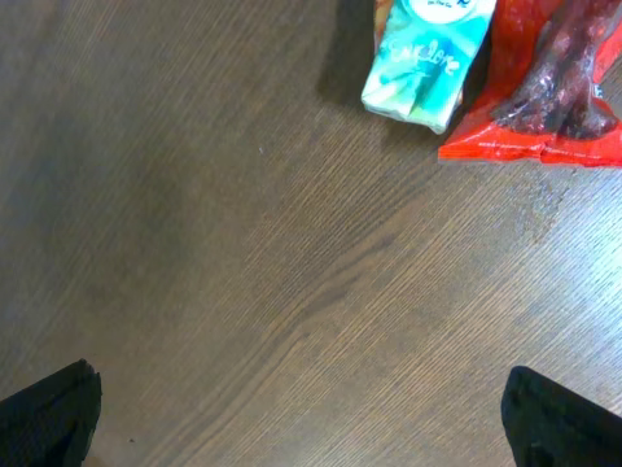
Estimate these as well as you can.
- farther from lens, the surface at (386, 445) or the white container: No white container in view.
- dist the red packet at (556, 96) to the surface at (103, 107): 32.0 cm.
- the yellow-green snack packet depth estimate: Yellow-green snack packet not found.
